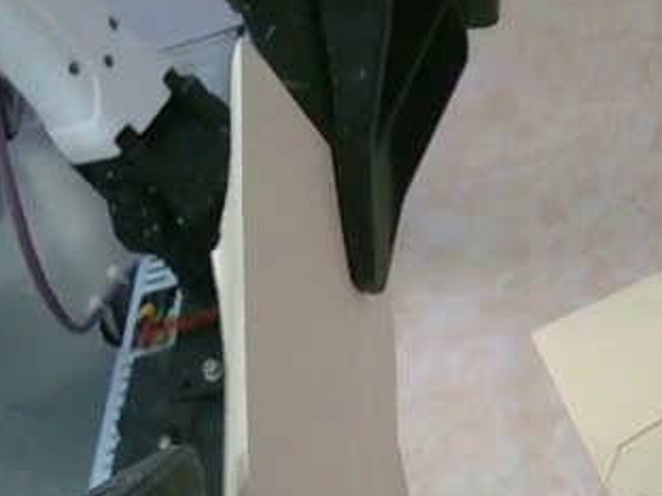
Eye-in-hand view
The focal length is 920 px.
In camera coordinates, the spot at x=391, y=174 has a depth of 24.2 centimeters.
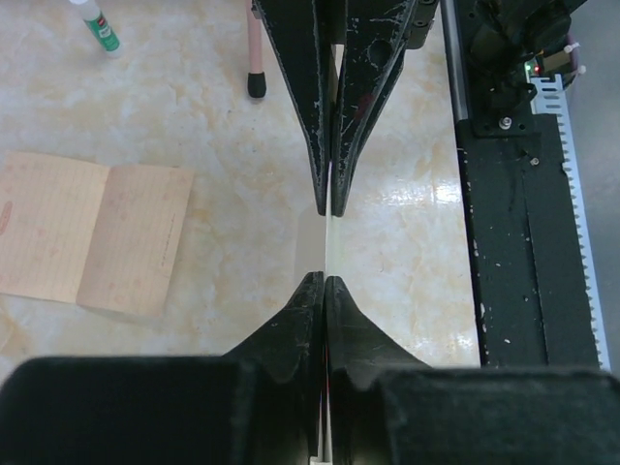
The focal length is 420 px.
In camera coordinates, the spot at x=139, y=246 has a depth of 38.9 centimeters.
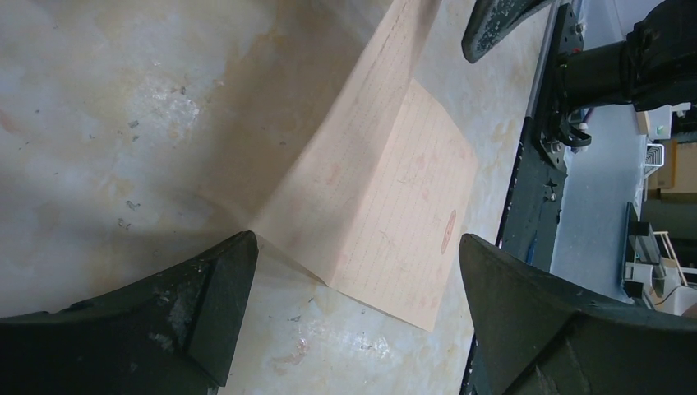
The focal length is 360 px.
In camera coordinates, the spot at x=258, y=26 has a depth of 15.7 centimeters.
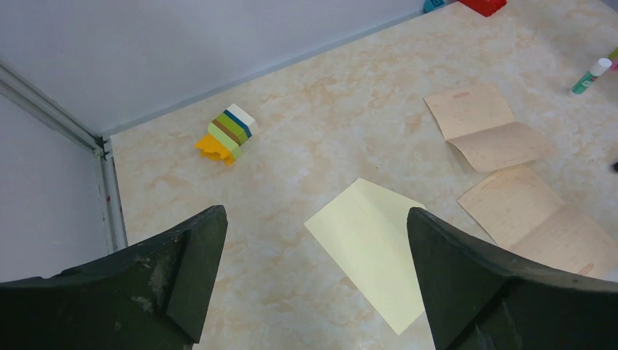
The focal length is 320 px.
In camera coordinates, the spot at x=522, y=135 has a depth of 54.0 centimeters.
